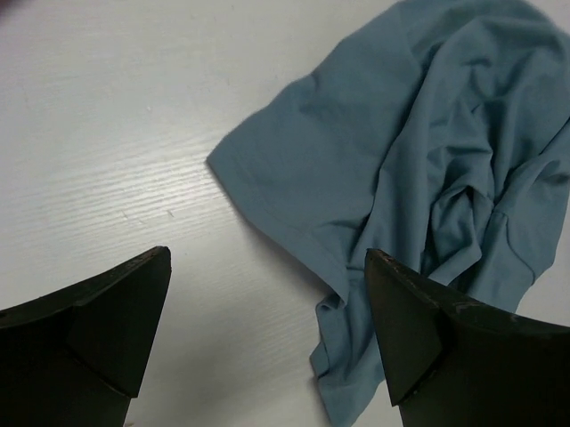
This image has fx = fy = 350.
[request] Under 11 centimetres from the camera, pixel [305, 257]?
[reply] no
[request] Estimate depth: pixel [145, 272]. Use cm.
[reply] 12.4 centimetres
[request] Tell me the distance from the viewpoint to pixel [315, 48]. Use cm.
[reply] 31.8 centimetres
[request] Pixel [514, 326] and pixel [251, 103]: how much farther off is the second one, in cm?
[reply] 22.7 centimetres
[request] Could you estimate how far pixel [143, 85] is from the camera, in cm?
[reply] 26.9 centimetres
